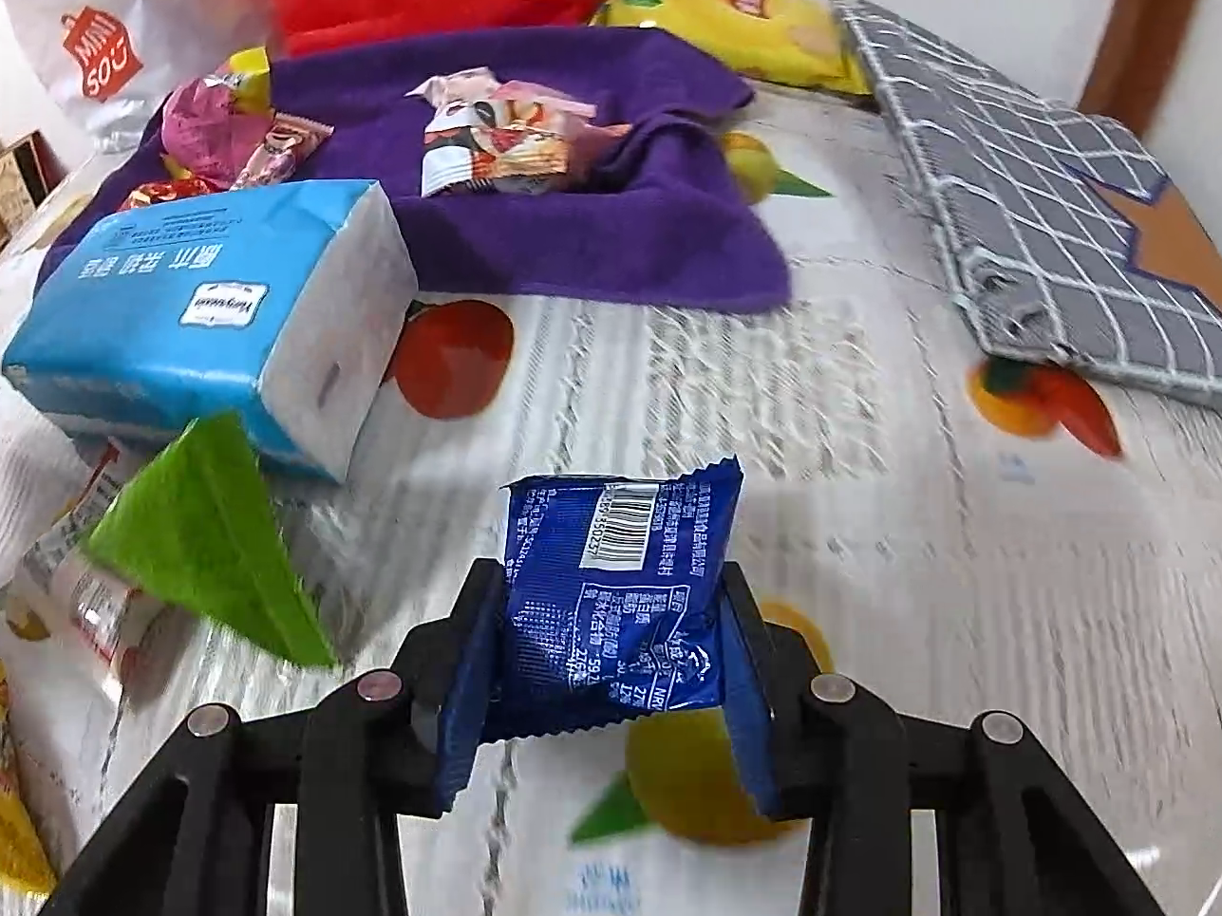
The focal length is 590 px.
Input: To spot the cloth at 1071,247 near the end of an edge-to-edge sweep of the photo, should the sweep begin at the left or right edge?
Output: Left
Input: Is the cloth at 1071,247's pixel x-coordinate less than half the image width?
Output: No
